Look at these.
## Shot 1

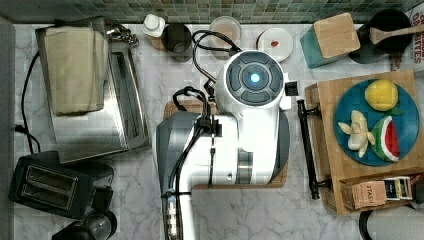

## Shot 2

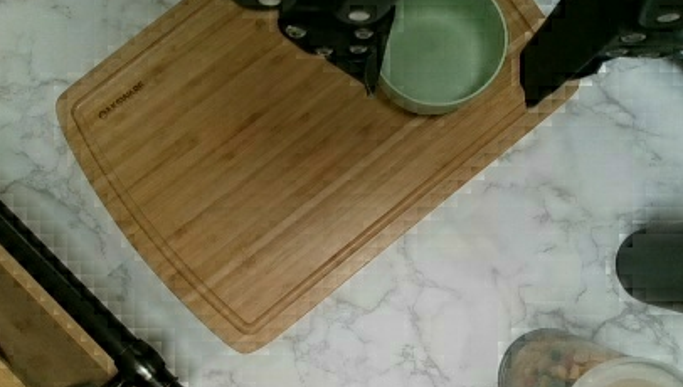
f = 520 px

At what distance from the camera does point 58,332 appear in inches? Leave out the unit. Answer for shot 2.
17.2
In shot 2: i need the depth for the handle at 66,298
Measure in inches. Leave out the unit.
15.2
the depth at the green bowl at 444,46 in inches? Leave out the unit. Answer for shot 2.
18.8
